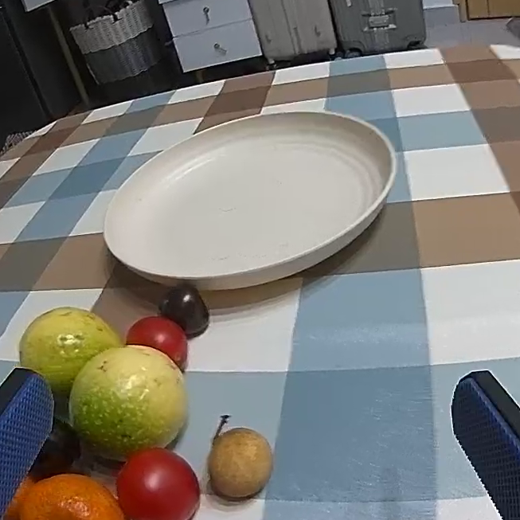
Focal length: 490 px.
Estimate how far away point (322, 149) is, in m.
0.383
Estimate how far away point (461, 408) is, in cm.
10.6
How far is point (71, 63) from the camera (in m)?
2.265
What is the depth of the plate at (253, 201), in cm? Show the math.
Actual size ≈ 20.3 cm
Edges: (106, 245), (394, 156)
Apparent size = √((394 - 106)² + (245 - 156)²) = 301 px
Depth = focal length × actual size / apparent size = 490 × 20.3 / 301 = 33.0 cm
